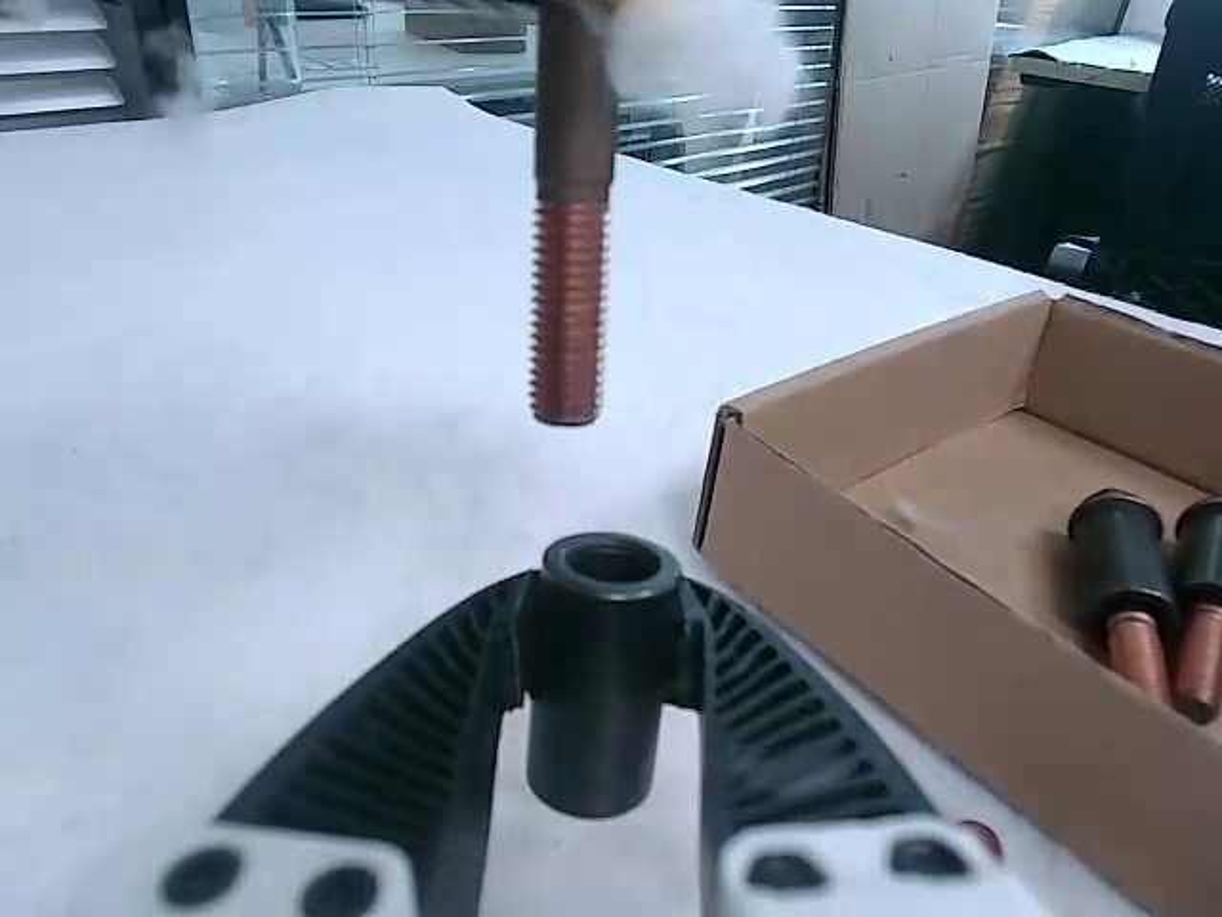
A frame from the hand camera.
Is the short black cylindrical sleeve @ x=598, y=667 more than 0.9 centimeters wide, edge to edge? True or false?
true
Before I go further, how long is the short black cylindrical sleeve @ x=598, y=667? Tell me briefly.
Estimated 3.9 centimeters.
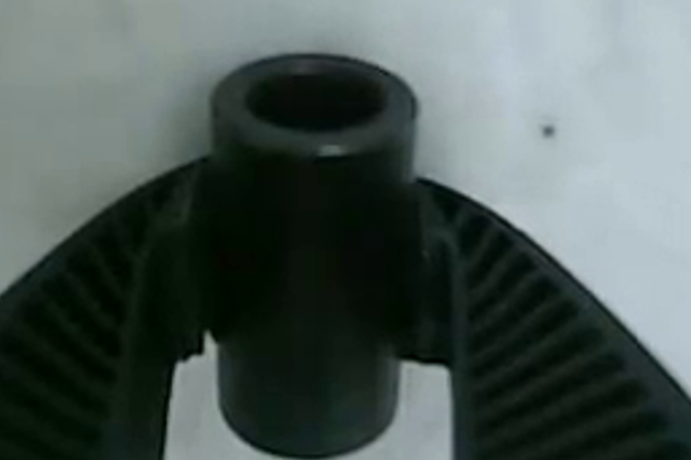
Is the sleeve @ x=313, y=267 more than 3.8 centimeters wide, edge to edge? True or false?
false
Before I go further, how long is the sleeve @ x=313, y=267? Tell me briefly.
Estimated 4.2 centimeters.
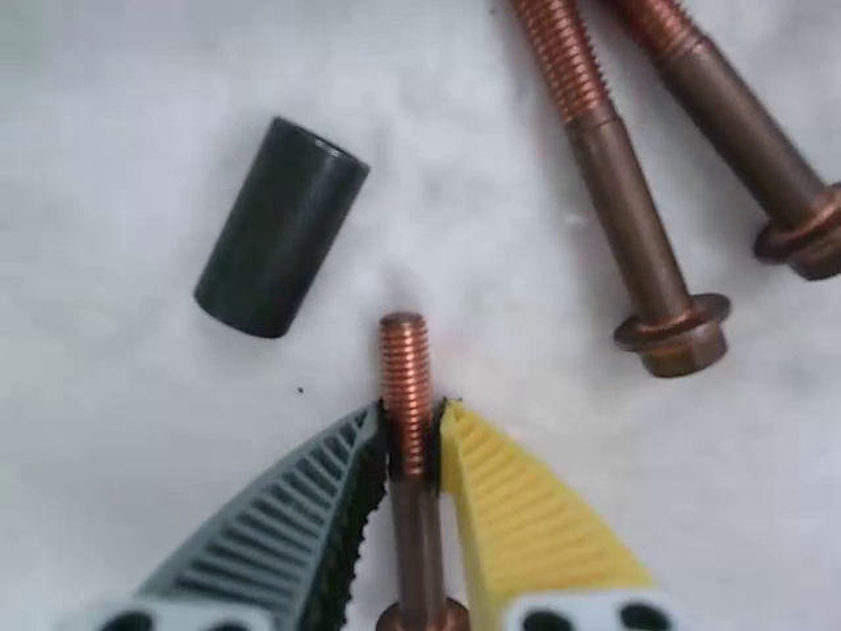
Before I go further, how long is the loose black sleeve @ x=279, y=228? Tell me briefly.
Estimated 3.6 centimeters.
